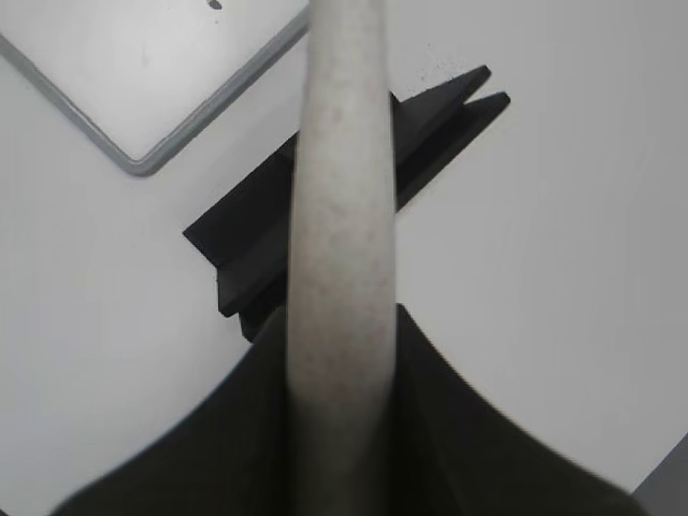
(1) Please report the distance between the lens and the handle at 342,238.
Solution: about 8.6 centimetres
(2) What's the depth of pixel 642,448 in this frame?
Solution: about 41.7 centimetres
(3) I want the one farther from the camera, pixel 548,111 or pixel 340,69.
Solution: pixel 548,111
